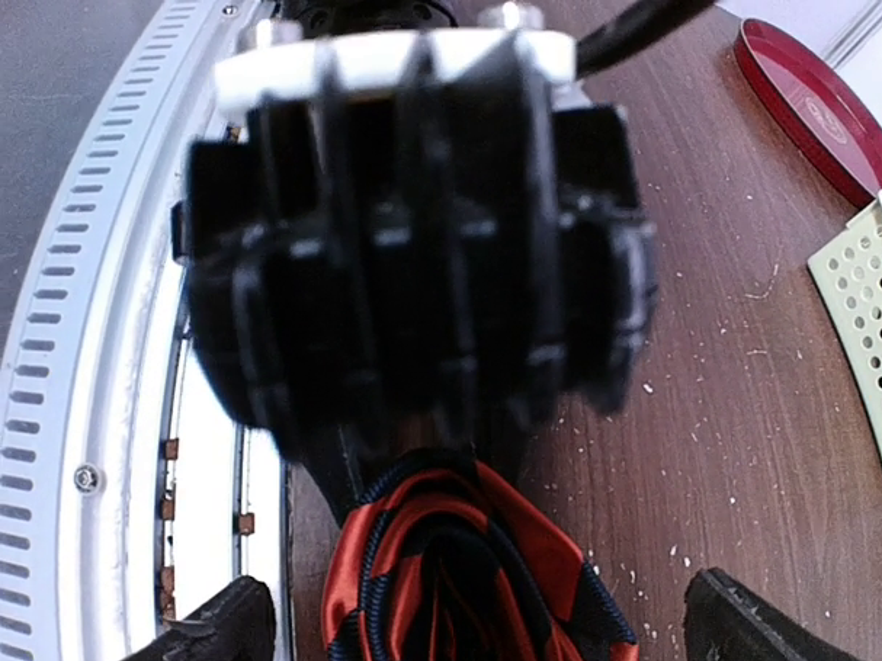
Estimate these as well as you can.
(1) How far must you still advance to be level with the pale perforated plastic basket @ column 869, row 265? Give it in centimetres. Leave out the unit.
Solution: 18
(2) Is the pale perforated plastic basket on the gripper's right or left side?
Solution: right
(3) how much up/down does the arm need to go, in the gripper's own frame, to face the pale perforated plastic basket straight on
Give it in centimetres. Leave out the unit. Positive means up.
Solution: 4
